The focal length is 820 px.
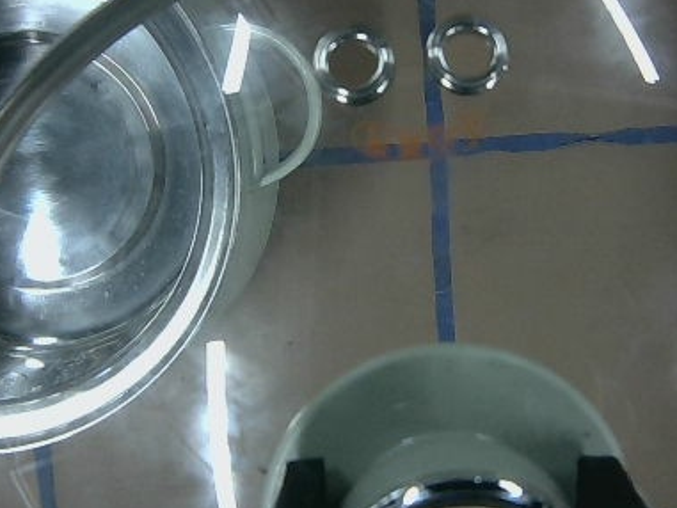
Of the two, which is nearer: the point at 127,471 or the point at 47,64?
the point at 47,64

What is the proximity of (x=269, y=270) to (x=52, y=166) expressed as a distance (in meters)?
0.13

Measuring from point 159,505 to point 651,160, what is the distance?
35.8cm

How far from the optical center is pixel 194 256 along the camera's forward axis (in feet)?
1.21

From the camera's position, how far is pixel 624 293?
0.48 m

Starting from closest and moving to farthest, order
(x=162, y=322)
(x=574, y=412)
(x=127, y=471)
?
1. (x=574, y=412)
2. (x=162, y=322)
3. (x=127, y=471)

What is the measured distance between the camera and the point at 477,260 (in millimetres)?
479

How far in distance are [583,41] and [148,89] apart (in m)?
0.24

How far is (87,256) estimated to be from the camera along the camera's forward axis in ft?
1.47

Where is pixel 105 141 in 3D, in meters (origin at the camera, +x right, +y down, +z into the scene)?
(-0.122, -0.060, 0.439)

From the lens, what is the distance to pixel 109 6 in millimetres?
188

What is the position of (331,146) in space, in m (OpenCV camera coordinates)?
(-0.004, -0.062, 0.469)

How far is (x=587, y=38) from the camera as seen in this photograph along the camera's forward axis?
0.45 metres

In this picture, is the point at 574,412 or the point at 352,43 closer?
the point at 574,412

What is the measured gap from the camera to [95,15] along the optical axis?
0.19m

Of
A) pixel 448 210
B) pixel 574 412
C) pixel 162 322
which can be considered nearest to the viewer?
pixel 574 412

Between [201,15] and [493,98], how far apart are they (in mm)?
185

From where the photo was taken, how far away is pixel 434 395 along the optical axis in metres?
0.16

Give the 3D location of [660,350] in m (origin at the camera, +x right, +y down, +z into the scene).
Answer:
(0.193, 0.058, 0.485)

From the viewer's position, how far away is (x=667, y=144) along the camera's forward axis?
1.517 feet

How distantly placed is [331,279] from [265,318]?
4.5 cm
